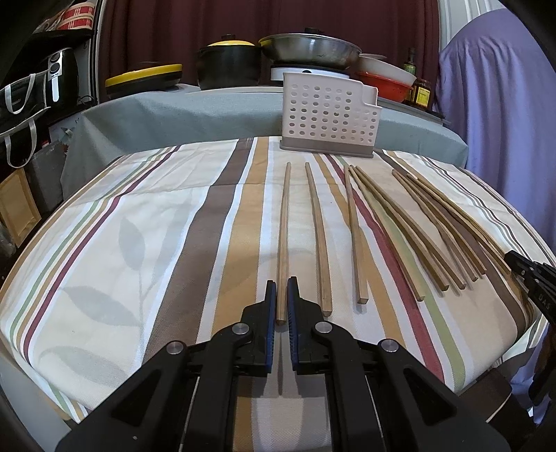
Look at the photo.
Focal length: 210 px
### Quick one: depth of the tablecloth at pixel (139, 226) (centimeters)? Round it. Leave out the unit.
18

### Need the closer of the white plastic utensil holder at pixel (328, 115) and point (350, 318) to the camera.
point (350, 318)

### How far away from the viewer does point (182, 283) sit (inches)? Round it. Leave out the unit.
5

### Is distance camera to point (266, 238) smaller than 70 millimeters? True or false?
False

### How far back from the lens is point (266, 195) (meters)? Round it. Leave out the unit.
0.23

